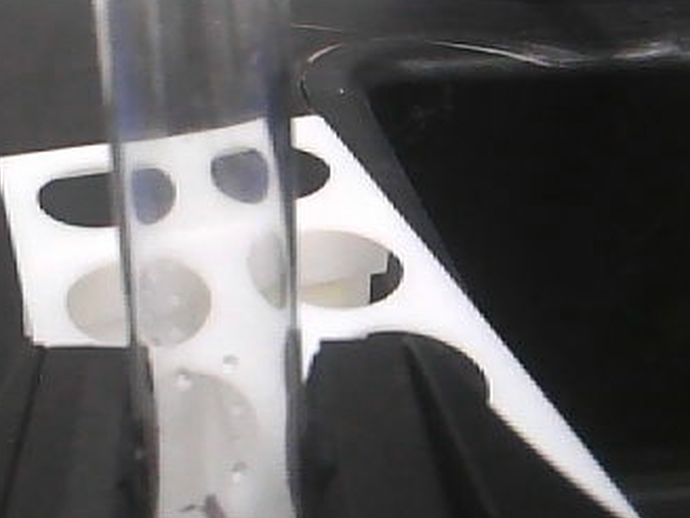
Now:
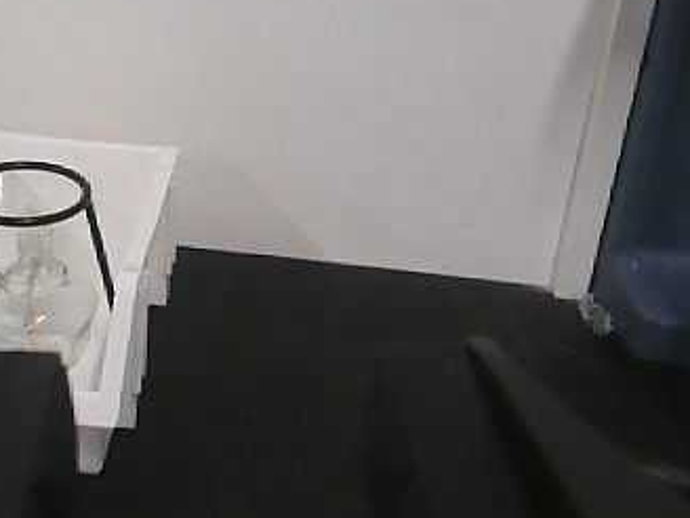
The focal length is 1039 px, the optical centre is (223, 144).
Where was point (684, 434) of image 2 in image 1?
[555, 17]
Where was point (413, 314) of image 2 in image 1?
out of view
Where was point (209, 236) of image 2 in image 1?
out of view
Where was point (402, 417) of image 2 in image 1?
on the gripper
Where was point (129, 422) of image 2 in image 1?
out of view
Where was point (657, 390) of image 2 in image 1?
out of view
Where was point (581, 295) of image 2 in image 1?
out of view
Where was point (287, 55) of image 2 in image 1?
out of view
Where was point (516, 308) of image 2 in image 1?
out of view
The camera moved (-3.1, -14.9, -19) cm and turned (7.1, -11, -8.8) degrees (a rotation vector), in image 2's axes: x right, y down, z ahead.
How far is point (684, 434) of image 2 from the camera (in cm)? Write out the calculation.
Match in image 1: (555, 17)
Lens distortion: small
With the camera's turn undone = (555, 17) rotated by (-7.1, 11, 8.8) degrees = (797, 214)
Shift in y = 214 − 434 = -220 px
Pixels from centre = 214 − 144 = 70 px
Depth = (focal length × move down − pixels from centre × move ahead) / shift = (1039 × (-14.9) − 70 × (-19)) / (-220) = (-15481.1 − (-1330)) / (-220) = -14151.1 / (-220) = 64.3 cm
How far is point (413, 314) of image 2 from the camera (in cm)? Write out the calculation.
Match in image 1: out of view, so can't triangulate
Depth by eye ≈ 75.9 cm
